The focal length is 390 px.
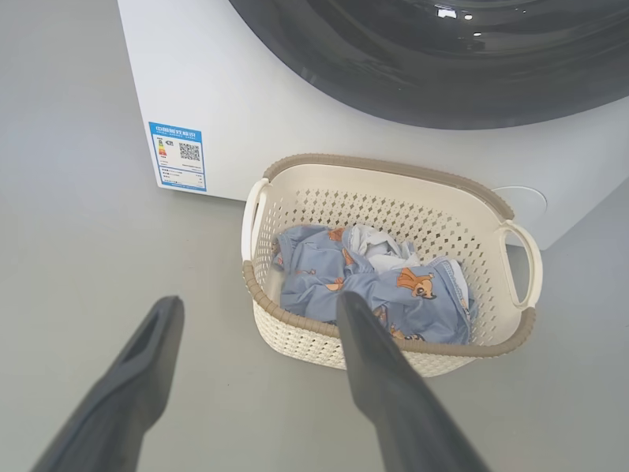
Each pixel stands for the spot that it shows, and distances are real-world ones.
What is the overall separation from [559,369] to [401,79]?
1.281 ft

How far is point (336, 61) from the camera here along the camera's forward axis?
33.7 cm

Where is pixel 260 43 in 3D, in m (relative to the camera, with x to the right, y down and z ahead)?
(-0.049, -0.178, 0.354)

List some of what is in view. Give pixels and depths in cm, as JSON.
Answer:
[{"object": "basket", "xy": [388, 169], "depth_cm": 47.0}, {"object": "blue label", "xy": [177, 157], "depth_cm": 48.1}]

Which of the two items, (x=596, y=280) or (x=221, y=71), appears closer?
(x=221, y=71)

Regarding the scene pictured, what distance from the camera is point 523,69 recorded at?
331 mm

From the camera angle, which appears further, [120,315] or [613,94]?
[120,315]

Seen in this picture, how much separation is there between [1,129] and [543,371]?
84.4 cm

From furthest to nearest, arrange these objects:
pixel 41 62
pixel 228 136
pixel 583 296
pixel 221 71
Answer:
pixel 41 62, pixel 583 296, pixel 228 136, pixel 221 71

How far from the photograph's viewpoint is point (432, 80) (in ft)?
1.130

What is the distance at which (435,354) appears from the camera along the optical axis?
350 mm

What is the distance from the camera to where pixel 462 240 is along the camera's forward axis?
0.492m

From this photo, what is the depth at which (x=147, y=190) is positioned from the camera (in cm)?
54.1

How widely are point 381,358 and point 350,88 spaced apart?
0.318 meters

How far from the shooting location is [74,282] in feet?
1.462

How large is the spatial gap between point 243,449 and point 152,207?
1.085 feet

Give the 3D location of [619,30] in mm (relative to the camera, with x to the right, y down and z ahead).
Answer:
(232, -157, 308)

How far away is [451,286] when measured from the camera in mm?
435
